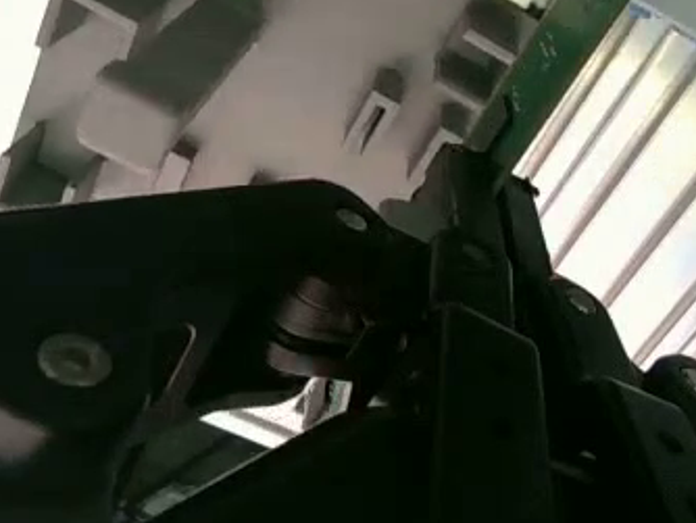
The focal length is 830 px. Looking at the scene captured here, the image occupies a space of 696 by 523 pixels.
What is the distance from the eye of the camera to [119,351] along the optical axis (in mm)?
80

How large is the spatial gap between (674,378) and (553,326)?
2.0 cm

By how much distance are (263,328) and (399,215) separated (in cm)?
3.7

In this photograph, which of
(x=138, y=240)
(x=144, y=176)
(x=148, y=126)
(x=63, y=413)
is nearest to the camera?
(x=63, y=413)

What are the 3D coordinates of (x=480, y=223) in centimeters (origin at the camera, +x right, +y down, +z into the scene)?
(2.2, -0.6, 13.6)

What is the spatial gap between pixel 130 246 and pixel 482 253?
5.3 centimetres

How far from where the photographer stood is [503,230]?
14.3 centimetres

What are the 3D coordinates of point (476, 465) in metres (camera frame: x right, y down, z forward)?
(0.012, 0.019, 0.078)

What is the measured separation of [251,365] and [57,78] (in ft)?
1.153

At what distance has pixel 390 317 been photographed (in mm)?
117

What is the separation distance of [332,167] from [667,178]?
0.172 m

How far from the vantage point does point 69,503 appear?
76mm

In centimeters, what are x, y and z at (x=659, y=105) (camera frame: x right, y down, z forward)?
(15.2, -7.7, 39.0)

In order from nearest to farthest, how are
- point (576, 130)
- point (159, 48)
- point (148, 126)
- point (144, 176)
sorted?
1. point (148, 126)
2. point (159, 48)
3. point (576, 130)
4. point (144, 176)

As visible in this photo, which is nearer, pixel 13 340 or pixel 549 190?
pixel 13 340

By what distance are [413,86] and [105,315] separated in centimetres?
33.0

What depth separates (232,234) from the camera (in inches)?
4.05

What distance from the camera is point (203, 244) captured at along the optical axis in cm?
9.9

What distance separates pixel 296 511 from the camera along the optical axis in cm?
7.4

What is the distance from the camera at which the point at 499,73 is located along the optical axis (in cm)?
36.4

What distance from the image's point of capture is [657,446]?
91 mm

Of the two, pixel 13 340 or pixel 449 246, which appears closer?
pixel 13 340

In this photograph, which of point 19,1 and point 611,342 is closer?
point 611,342
